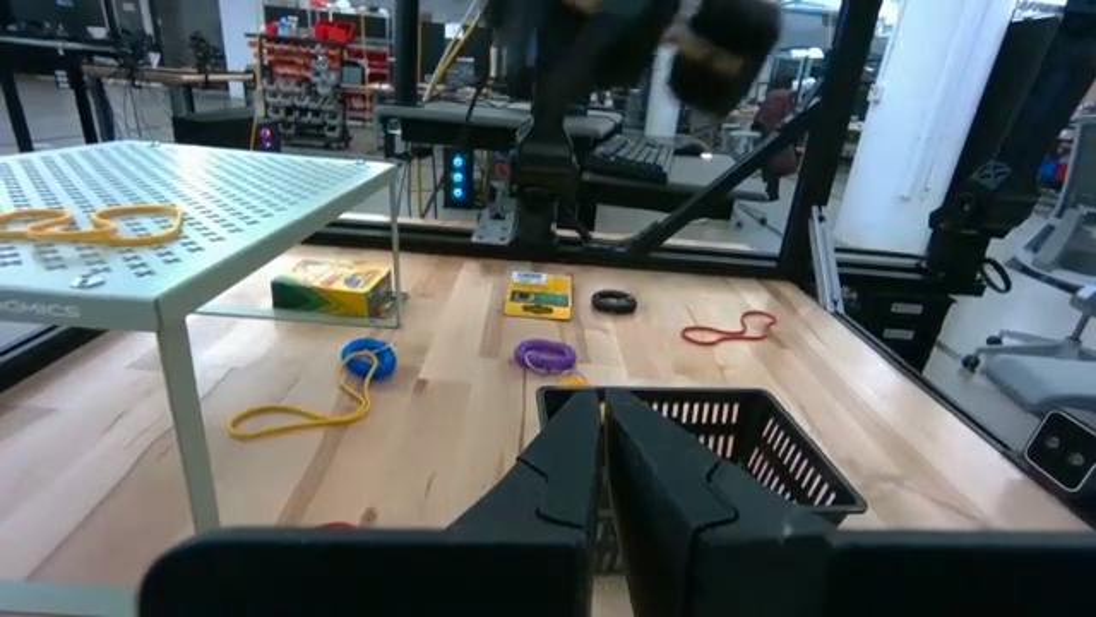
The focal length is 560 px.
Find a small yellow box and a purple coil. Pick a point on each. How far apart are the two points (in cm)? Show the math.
Small yellow box: pixel (538, 292), depth ~ 63.8 cm
Purple coil: pixel (545, 357), depth ~ 49.8 cm
Offset across the image ~ 6.4 cm
Depth offset = 63.8 - 49.8 = 14.0 cm
Straight-line distance = sqrt(offset across the image**2 + depth offset**2) = sqrt(6.4**2 + 14.0**2) = 15.4 cm
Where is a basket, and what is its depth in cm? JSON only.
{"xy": [740, 422], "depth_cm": 37.3}
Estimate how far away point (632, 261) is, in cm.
77.8
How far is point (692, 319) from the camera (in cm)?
62.7
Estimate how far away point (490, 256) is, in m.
0.77
